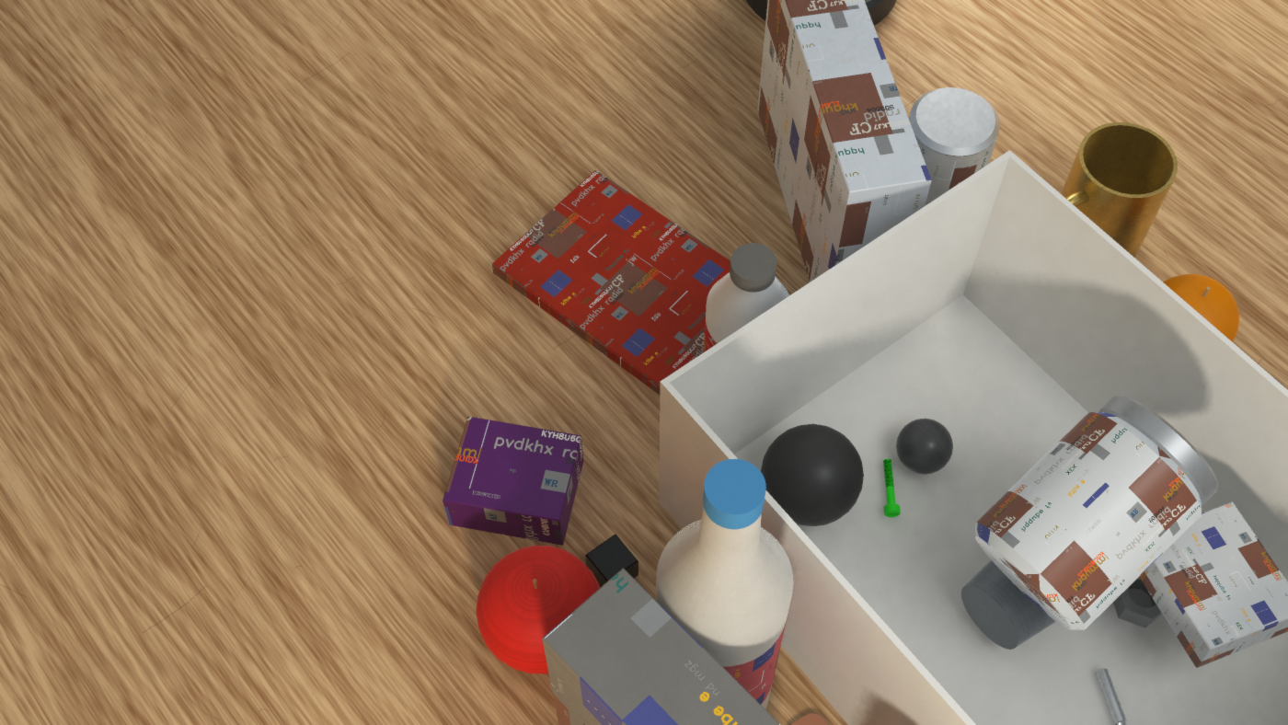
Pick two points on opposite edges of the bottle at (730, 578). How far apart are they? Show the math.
Actual size ≈ 7.4 cm
Opposite edges: (658, 563), (791, 592)
Size in pixels = √((791 − 658)² + (592 − 563)²) = 136 px
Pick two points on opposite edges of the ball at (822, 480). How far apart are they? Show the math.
Actual size ≈ 6.9 cm
Opposite edges: (780, 434), (848, 510)
Size in pixels = √((848 − 780)² + (510 − 434)²) = 102 px
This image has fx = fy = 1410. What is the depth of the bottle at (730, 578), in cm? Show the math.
Depth = focal length × actual size ÷ size in pixels = 1410 × 7.4 ÷ 136 = 76.7 cm
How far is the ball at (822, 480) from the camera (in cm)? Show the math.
Depth = focal length × actual size ÷ size in pixels = 1410 × 6.9 ÷ 102 = 95.4 cm
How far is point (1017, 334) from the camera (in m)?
1.06
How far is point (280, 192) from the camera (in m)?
1.16
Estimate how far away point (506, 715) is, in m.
0.93
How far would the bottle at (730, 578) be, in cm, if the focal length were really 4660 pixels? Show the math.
Depth = focal length × actual size ÷ size in pixels = 4660 × 7.4 ÷ 136 = 253.6 cm
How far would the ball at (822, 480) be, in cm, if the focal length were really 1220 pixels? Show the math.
Depth = focal length × actual size ÷ size in pixels = 1220 × 6.9 ÷ 102 = 82.5 cm
